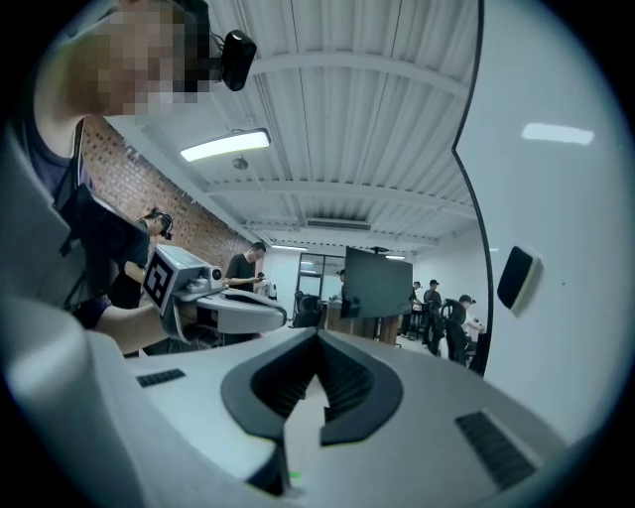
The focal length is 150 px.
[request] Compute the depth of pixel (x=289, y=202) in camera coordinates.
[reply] Around 306cm.
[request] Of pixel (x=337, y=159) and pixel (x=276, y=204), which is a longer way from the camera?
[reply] Pixel (x=276, y=204).
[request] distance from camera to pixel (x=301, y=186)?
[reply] Roughly 232cm from the viewpoint.
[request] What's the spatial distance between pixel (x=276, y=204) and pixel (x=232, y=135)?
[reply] Approximately 205cm.
